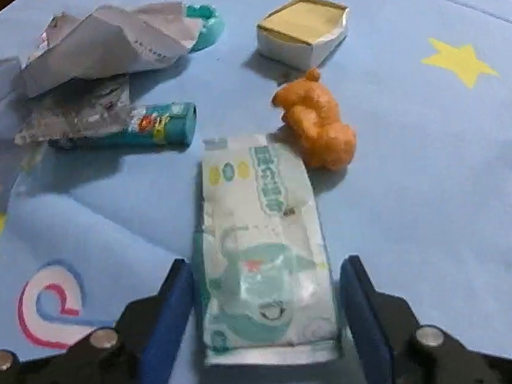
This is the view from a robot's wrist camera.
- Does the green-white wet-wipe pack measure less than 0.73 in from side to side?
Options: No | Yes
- No
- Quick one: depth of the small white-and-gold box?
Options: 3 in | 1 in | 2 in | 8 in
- 8 in
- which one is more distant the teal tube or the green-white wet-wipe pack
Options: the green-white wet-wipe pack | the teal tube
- the teal tube
